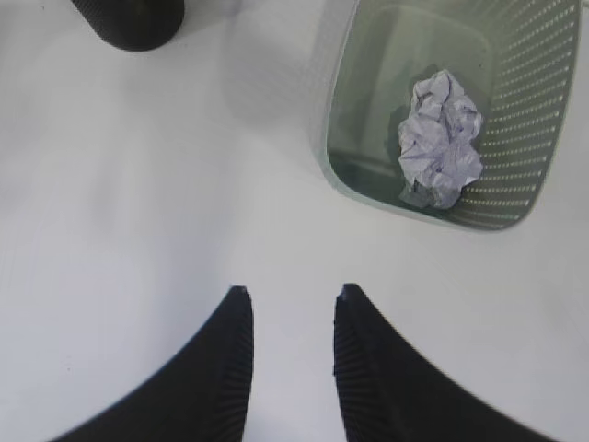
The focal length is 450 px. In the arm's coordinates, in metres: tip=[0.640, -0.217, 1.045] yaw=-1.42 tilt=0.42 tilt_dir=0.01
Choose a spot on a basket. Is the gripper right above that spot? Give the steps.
Basket: at (350, 175)
Going straight down, the gripper lands at: (267, 231)
Gap right in the picture ≈ 0.070 m
Gap up in the picture ≈ 0.046 m
Picture right, in the arm's axes = (cos(yaw), sin(yaw)) = (cos(-1.42), sin(-1.42)) = (0.150, -0.989)
Picture up, in the arm's axes = (-sin(yaw), cos(yaw)) = (0.989, 0.150)
Move = gap right × picture right + gap up × picture up = 0.070 × (0.150, -0.989) + 0.046 × (0.989, 0.150) = (0.056, -0.062) m
Goal = tip + move = (0.640, -0.217) + (0.056, -0.062) = (0.696, -0.279) m
Length of the move = √(0.056² + (-0.062)²) = 0.084 m
Lined up (within 0.02 m)? 0.084 ≥ 0.02, so no
